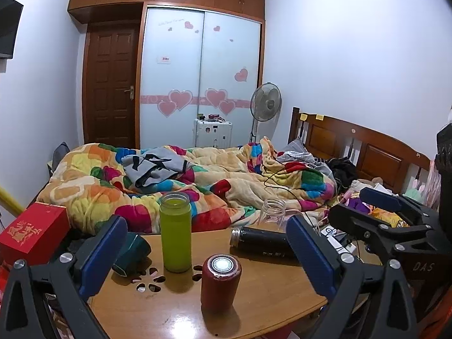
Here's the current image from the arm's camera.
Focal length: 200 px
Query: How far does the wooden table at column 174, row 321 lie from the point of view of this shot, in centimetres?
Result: 26.3cm
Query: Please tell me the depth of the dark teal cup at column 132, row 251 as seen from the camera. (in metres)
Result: 0.360m
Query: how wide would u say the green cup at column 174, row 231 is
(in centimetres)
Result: 6.0cm
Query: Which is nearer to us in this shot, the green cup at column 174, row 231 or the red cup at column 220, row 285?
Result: The red cup
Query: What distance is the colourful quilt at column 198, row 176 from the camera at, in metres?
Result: 0.990m
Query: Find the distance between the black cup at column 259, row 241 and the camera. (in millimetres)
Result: 432mm
